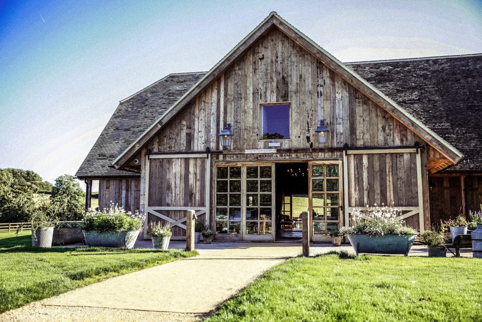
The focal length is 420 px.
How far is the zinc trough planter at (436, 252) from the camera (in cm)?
827.3
